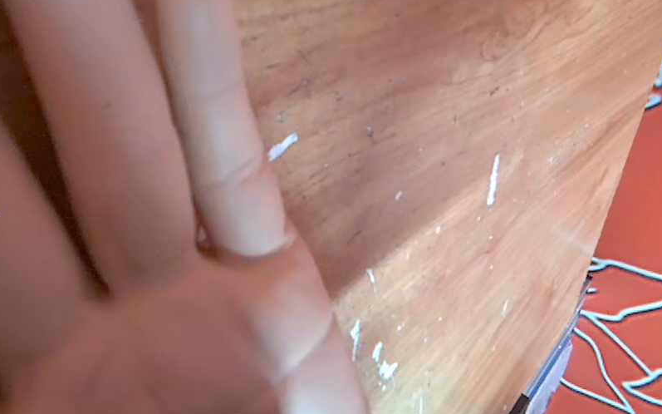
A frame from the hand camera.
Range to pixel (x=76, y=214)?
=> 8.0 cm.
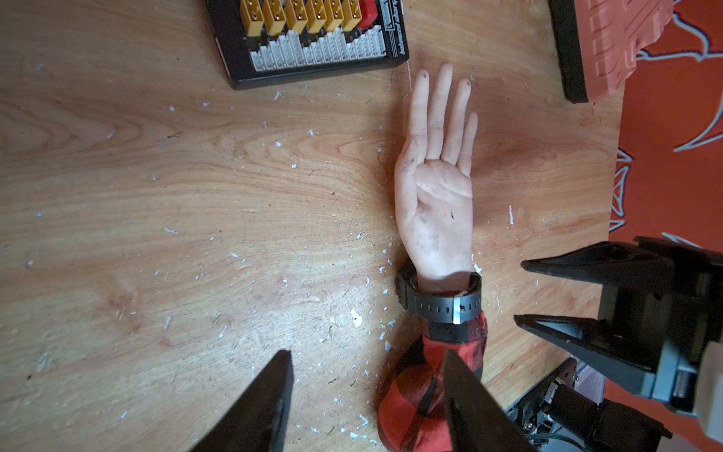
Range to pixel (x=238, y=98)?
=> 17.0 cm.
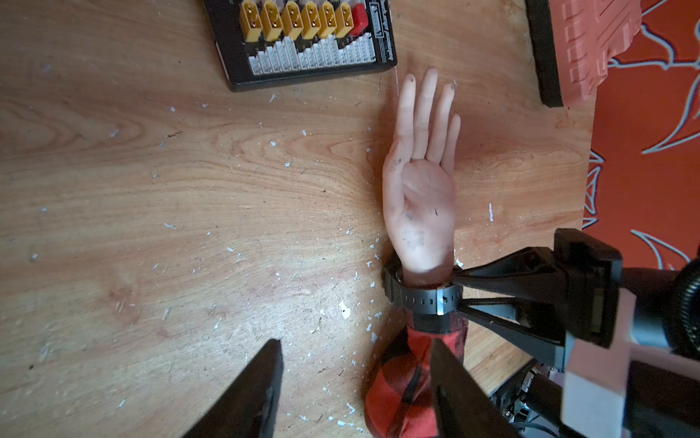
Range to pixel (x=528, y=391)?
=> 46.6 cm.
